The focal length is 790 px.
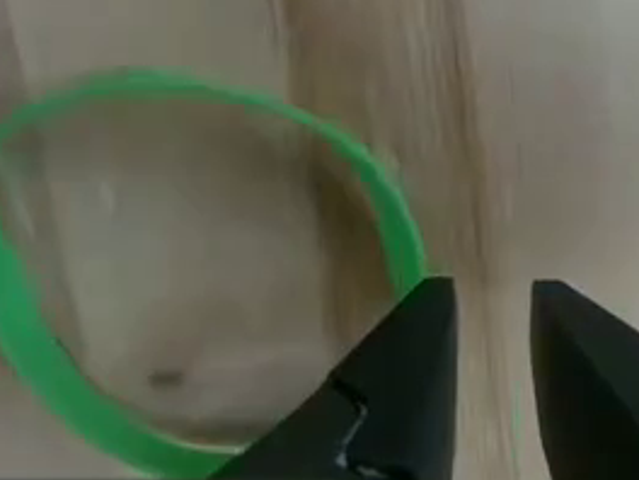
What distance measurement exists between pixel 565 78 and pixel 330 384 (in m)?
0.059

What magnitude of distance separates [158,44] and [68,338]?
40mm

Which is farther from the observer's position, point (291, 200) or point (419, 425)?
point (291, 200)

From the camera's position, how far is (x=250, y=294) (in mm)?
111

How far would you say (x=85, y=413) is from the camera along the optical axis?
112 millimetres

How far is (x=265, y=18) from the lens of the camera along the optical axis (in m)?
0.100

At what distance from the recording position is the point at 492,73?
10.6 cm

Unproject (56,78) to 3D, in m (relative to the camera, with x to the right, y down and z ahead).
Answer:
(-0.031, -0.020, 0.100)

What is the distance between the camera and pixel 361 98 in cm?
10.5

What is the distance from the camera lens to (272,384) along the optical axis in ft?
0.380

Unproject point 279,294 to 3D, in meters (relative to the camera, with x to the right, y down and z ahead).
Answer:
(-0.005, 0.007, 0.112)

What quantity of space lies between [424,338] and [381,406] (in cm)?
1.6

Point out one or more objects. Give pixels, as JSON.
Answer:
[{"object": "green band", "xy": [160, 280]}]

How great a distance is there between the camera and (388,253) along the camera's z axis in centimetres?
11.2

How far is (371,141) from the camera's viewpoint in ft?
0.350

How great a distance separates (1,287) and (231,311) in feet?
0.094

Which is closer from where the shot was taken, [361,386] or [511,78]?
[361,386]

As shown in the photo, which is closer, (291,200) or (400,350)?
(400,350)
